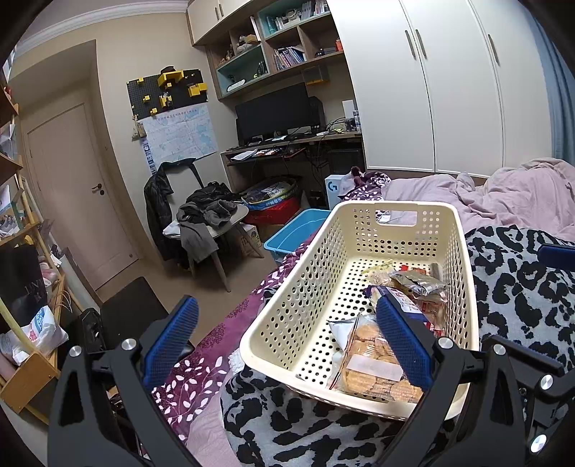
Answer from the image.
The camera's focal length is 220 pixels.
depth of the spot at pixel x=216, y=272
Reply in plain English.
It's 1.68 m away.
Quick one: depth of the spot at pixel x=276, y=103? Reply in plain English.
It's about 1.64 m away.
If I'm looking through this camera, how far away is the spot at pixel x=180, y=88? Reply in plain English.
Around 1.60 m.
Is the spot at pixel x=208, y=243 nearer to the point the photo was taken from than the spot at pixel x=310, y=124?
Yes.
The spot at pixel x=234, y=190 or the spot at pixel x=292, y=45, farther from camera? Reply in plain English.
The spot at pixel x=234, y=190 is the farther one.
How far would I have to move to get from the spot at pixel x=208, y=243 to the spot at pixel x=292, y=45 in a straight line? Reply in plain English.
Approximately 1.73 m.
